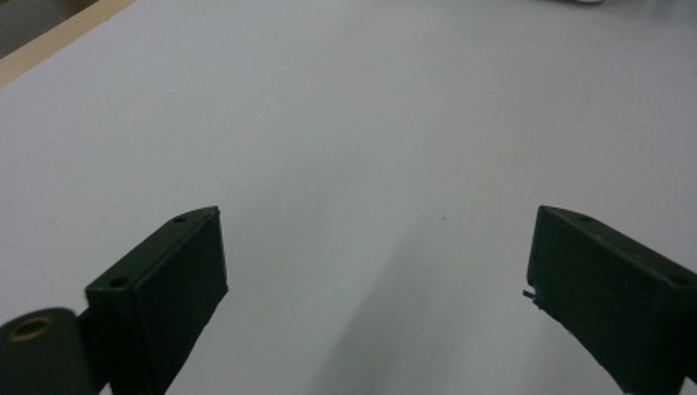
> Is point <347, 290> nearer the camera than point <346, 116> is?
yes
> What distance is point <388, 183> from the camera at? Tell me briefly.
About 19.9 cm from the camera.
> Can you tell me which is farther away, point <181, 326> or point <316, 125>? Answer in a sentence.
Point <316, 125> lies farther out.
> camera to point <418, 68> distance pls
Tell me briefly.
Roughly 25.3 cm from the viewpoint.
